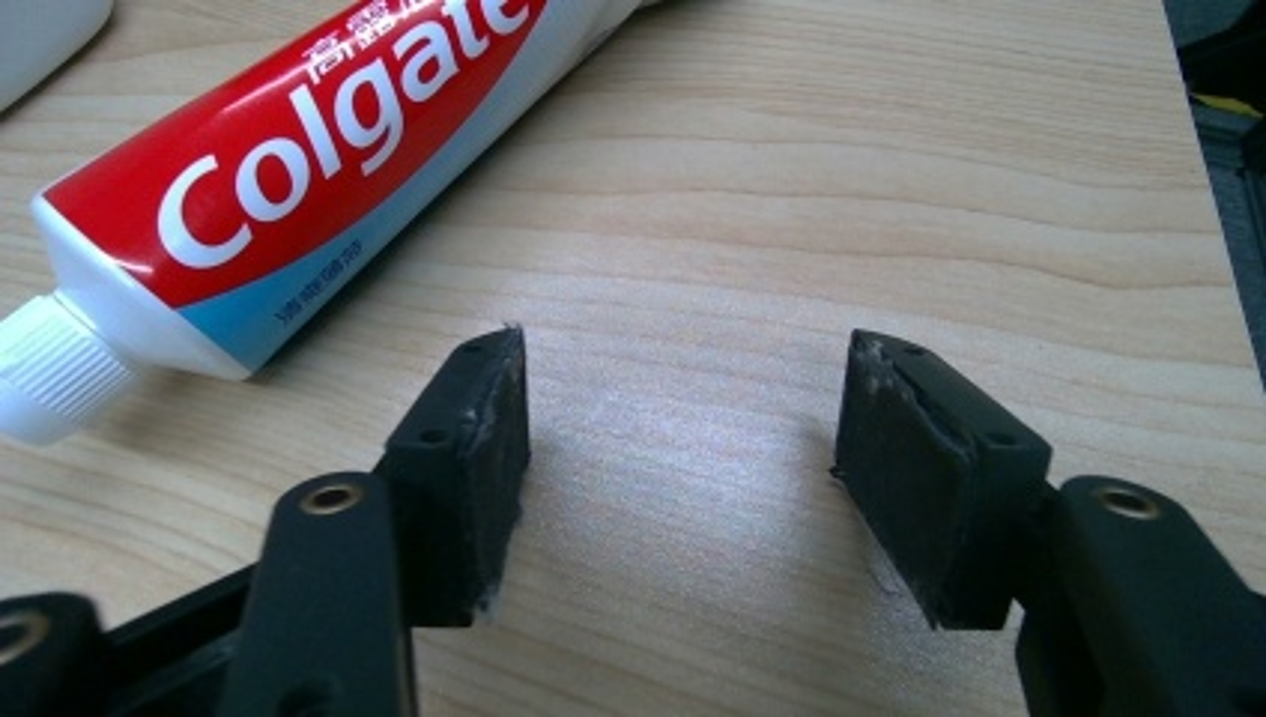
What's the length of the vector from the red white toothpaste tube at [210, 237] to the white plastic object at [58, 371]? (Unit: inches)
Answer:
The distance separating the red white toothpaste tube at [210, 237] and the white plastic object at [58, 371] is roughly 1.1 inches.
